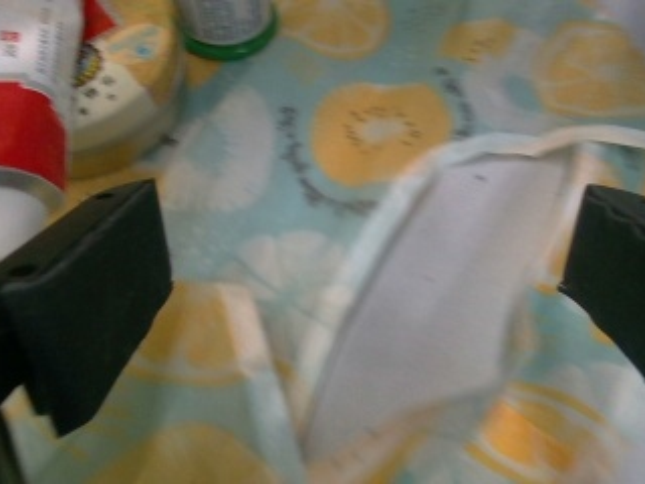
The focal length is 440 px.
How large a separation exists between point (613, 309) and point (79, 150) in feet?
0.445

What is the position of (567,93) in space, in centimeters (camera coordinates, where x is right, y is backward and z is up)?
(8.6, -14.9, 5.2)

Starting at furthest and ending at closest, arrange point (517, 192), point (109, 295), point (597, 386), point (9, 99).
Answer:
point (517, 192) → point (597, 386) → point (9, 99) → point (109, 295)

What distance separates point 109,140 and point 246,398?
0.081 metres

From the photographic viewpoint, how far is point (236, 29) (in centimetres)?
15.1

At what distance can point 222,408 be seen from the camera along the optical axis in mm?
112

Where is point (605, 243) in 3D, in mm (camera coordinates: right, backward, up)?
(52, -79, 0)

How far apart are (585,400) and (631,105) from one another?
0.100 m

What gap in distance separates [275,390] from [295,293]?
27mm

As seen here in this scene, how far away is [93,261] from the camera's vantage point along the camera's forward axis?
0.229 feet

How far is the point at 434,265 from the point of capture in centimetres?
13.1

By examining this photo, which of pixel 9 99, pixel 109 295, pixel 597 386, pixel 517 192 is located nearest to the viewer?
pixel 109 295

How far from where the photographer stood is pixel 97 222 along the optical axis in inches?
2.89

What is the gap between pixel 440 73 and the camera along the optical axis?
15.4 centimetres

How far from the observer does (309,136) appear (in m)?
0.146

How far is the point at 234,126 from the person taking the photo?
5.74 inches

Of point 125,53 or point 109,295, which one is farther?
point 125,53

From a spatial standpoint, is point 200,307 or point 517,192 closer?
point 200,307

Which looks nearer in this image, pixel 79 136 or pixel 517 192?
pixel 79 136

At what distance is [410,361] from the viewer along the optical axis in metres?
0.120

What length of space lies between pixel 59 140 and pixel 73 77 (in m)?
0.025

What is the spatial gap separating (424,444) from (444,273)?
0.048 m

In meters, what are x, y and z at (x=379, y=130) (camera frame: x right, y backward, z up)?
(0.020, -0.148, 0.038)
